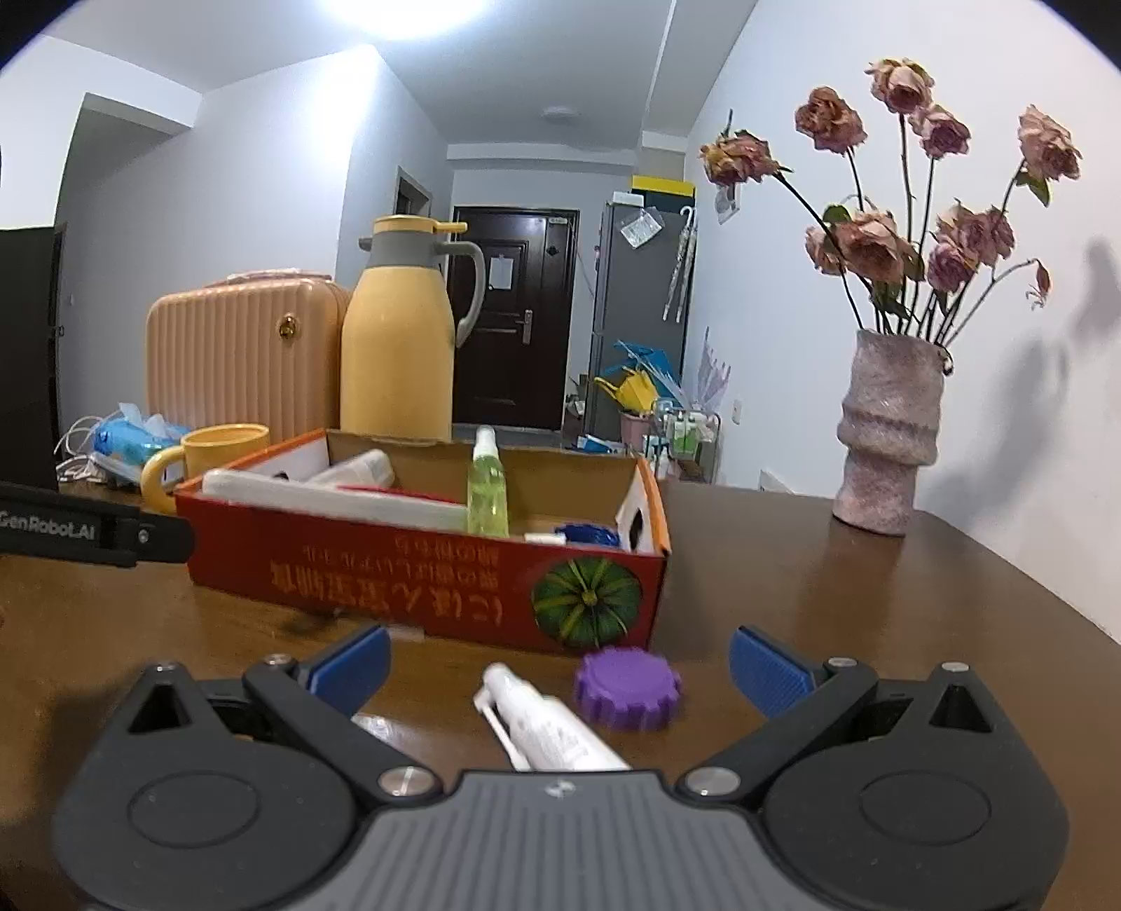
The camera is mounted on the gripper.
Would a 28 millimetres slot accommodate the purple cap widthwise? Yes or no?
Answer:
no
For this image, determine the depth of the cardboard box. Answer in a sentence.
Answer:
From the viewpoint of this photo, the cardboard box is 278 millimetres away.
Estimate depth: the purple cap. Answer in a sentence.
Answer:
The distance between the lens and the purple cap is 241 millimetres.
How far is the cardboard box at (421, 561) from the purple cap at (628, 689)? Answer in a sentence.
Answer:
Going straight from the cardboard box to the purple cap covers 129 millimetres.
the depth at the white tube? Answer in a sentence.
Answer:
In camera coordinates, the white tube has a depth of 204 millimetres.
